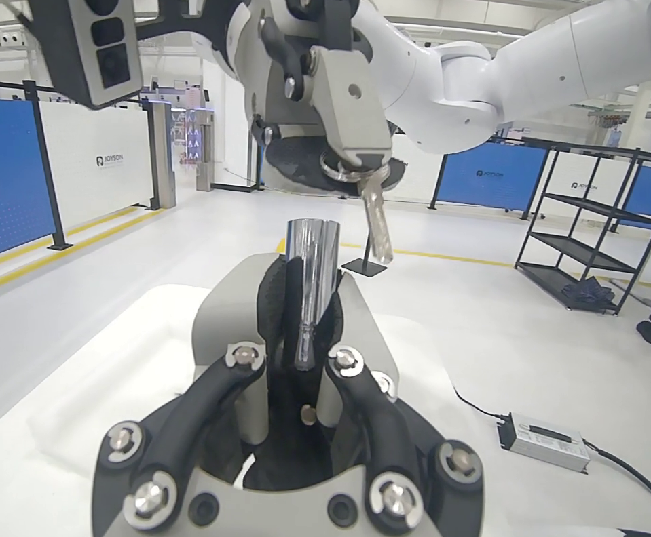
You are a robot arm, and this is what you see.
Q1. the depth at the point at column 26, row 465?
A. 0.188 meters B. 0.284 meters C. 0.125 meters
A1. B

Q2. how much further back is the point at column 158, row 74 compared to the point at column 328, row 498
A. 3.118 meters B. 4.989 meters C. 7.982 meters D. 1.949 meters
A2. B

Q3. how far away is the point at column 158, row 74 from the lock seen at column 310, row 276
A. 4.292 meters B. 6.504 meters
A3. B

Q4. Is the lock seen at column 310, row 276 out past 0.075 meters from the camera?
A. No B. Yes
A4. B

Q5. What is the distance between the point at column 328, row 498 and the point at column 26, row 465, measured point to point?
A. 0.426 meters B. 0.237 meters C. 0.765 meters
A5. A

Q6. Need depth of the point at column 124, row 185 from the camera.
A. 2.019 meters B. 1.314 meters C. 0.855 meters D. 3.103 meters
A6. D

